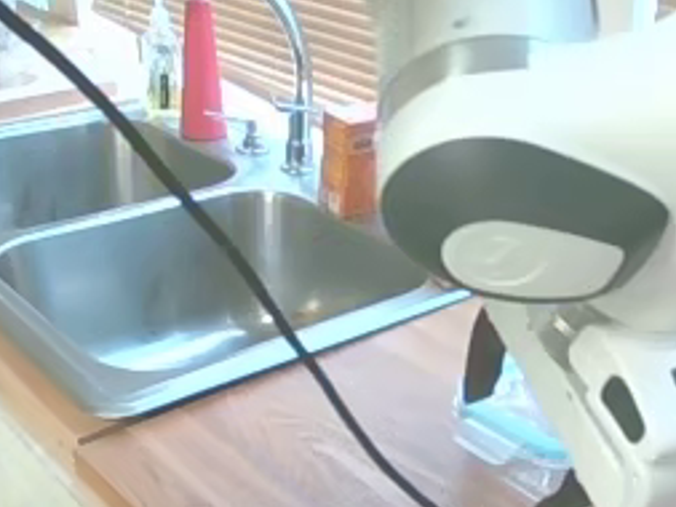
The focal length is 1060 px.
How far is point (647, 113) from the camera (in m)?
0.377
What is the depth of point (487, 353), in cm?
63.5
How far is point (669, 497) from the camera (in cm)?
50.4
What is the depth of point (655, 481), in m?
0.493
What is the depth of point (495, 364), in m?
0.638
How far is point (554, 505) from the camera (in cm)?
60.6
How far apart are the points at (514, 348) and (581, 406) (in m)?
0.064
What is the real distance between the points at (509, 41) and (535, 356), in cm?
21.0
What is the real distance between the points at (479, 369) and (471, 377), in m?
0.014
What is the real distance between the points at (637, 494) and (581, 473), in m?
0.057
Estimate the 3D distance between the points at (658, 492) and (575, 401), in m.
0.070
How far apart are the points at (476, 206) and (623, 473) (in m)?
0.193
